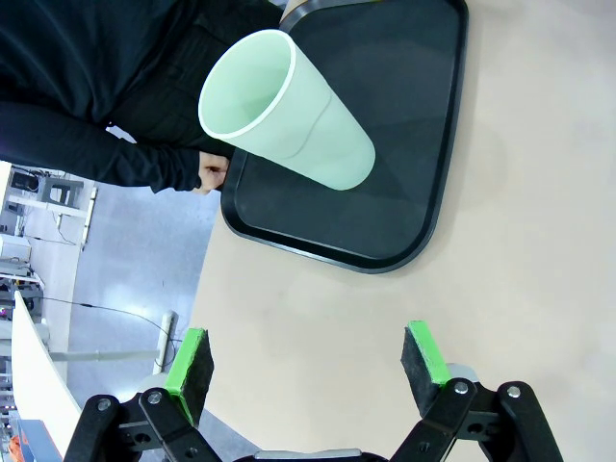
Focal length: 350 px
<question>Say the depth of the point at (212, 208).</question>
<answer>5.6 ft.</answer>
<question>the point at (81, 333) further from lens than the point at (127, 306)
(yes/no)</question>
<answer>Yes.</answer>
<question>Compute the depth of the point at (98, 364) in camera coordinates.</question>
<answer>7.2 ft.</answer>
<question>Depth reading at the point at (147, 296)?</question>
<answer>6.2 ft.</answer>
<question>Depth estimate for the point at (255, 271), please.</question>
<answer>1.3 ft.</answer>
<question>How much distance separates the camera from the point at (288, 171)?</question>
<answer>1.3 ft.</answer>
